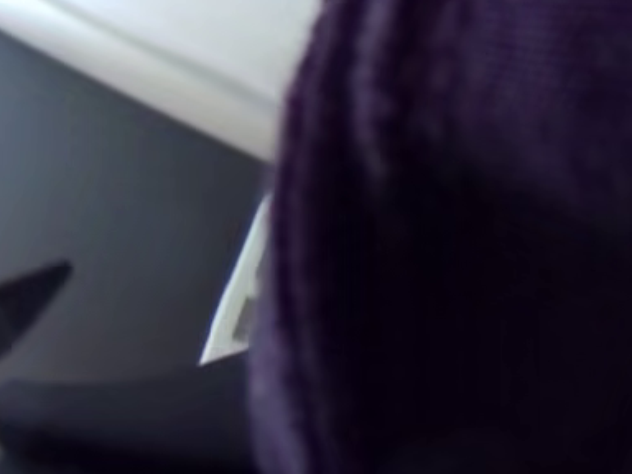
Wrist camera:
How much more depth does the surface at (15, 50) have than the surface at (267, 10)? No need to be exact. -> by 0.7 m
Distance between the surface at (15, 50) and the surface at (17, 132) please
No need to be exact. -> I get 0.2 m.
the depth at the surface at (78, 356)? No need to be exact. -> That's 1.5 m.
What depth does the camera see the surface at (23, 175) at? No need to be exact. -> The surface at (23, 175) sits about 1.5 m away.
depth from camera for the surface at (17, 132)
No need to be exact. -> That's 1.4 m.
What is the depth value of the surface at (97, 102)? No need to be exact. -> Around 1.5 m.
